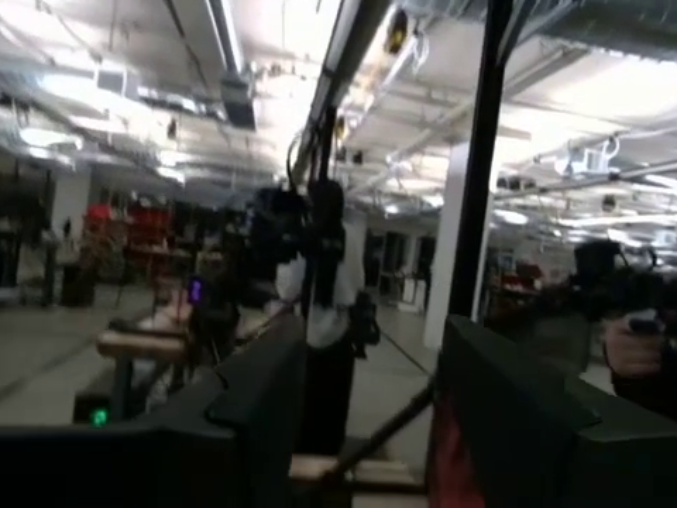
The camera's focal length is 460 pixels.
In camera coordinates, the spot at pixel (x=638, y=181) has a depth of 502 centimeters.
The image puts the spot at pixel (x=117, y=222) at a depth of 543 centimeters.
In camera coordinates, the spot at pixel (x=656, y=74) has a depth of 342 centimeters.
The depth of the spot at pixel (x=574, y=179) is 526 centimeters.
